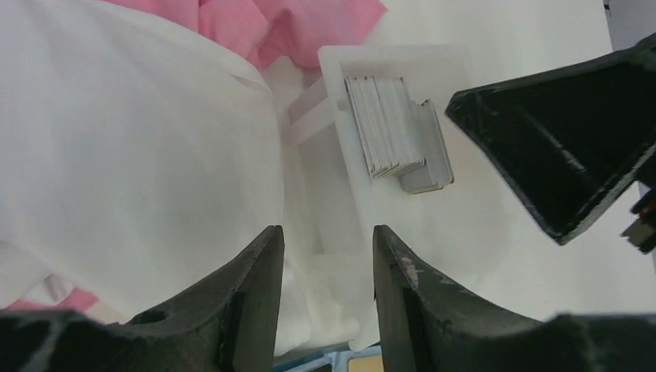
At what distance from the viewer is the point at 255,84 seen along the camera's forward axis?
0.839ft

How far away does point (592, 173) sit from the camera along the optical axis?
0.140 m

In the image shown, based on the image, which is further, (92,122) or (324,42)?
(324,42)

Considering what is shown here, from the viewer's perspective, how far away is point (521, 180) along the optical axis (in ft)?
0.530

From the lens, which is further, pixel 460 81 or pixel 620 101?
pixel 460 81

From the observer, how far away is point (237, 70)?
0.251m

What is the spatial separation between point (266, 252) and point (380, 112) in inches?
5.81

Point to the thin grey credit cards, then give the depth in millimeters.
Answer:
(386, 124), 240 millimeters

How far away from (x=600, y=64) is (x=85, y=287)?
21.1cm

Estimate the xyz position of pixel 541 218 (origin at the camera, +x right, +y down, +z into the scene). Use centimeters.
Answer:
(8.0, 1.2, 15.4)

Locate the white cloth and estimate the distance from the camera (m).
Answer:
[92,142], 0.166 m

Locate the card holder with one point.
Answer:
[353, 161]

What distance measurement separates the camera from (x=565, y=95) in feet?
0.475

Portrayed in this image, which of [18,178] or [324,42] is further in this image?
[324,42]

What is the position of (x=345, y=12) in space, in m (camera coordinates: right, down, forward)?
(0.013, -0.132, 0.315)

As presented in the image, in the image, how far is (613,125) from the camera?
0.435 ft

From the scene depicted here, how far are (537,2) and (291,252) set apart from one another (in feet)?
1.374

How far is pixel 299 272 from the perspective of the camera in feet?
0.931

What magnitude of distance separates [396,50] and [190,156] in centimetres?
14.1

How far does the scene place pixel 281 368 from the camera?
0.822ft
